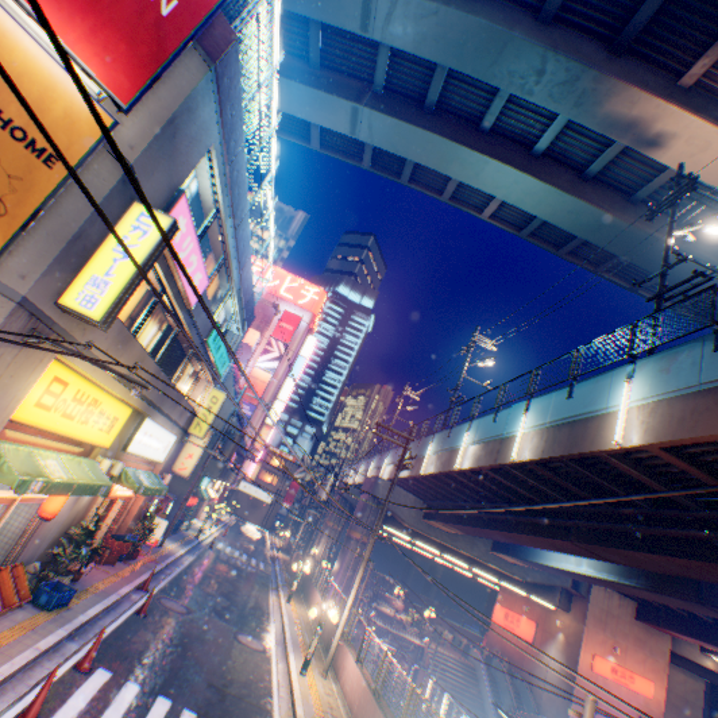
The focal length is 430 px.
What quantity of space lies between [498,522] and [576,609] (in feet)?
57.6

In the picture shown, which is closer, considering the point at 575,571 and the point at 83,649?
the point at 83,649

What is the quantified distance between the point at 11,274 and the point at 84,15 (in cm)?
436

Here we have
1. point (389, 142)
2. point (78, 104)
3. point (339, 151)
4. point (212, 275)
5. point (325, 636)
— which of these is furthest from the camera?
point (339, 151)

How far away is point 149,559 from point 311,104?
23988 mm

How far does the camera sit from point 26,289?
6478 mm

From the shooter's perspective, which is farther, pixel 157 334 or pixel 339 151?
pixel 339 151

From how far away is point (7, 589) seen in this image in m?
10.0

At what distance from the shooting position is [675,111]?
1663 centimetres

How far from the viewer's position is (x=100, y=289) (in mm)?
7469

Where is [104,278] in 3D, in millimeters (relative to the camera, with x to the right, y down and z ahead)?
(-4658, -1475, 7538)

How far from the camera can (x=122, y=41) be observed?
6945mm

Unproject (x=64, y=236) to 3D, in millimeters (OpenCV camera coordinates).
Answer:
(-4918, -2039, 6797)

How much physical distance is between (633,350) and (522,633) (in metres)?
34.4

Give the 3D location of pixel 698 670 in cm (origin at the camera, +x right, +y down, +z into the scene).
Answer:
(2515, 2308, 3507)

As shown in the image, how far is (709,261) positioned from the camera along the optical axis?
22.3 m

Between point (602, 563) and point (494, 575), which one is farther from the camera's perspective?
point (494, 575)

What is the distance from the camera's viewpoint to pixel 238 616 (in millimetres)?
19007

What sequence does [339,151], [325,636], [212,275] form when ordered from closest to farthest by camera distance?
[212,275]
[325,636]
[339,151]

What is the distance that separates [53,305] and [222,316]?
12601mm

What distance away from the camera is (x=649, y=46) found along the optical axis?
16.5 metres

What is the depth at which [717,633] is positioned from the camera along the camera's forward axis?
91.3ft

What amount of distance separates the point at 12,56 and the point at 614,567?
1085 inches
